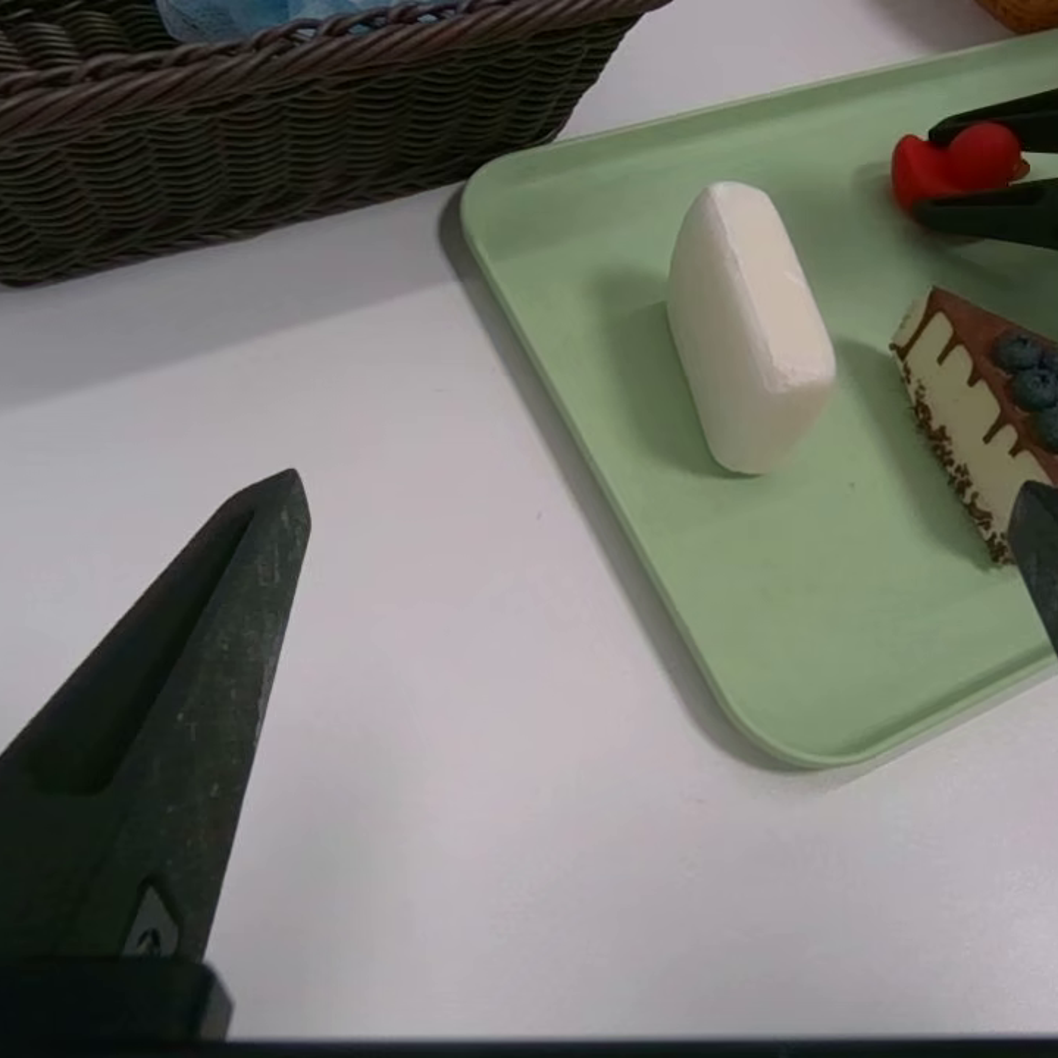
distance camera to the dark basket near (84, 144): 27.4 cm
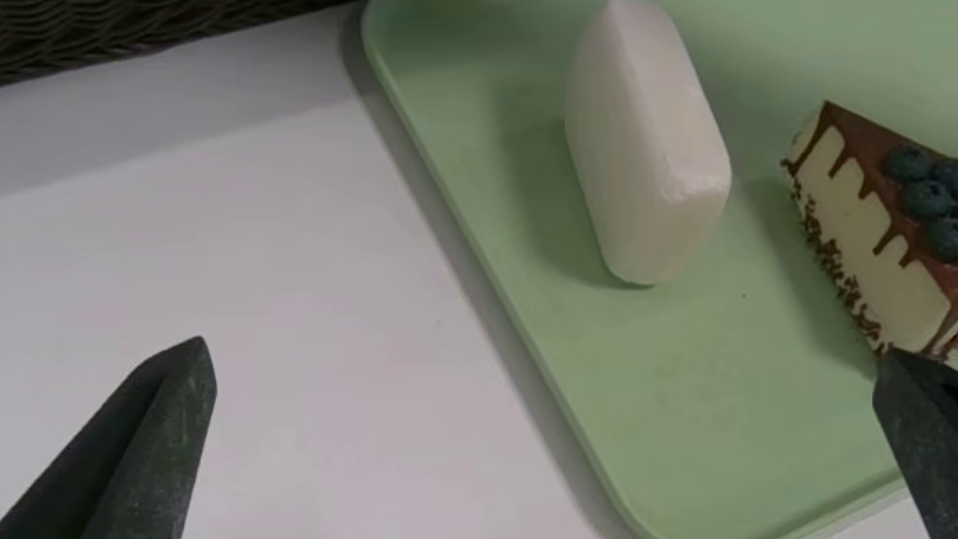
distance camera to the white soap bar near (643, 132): 28.2 cm
